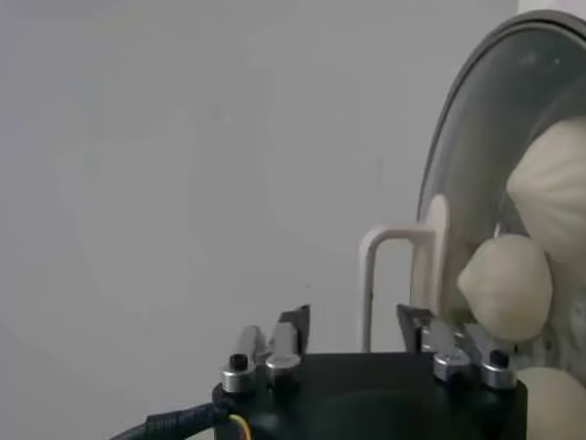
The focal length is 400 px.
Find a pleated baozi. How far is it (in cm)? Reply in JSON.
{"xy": [504, 281], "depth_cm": 26.7}
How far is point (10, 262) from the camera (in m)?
0.582
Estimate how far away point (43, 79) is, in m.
0.541
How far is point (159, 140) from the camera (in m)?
0.541
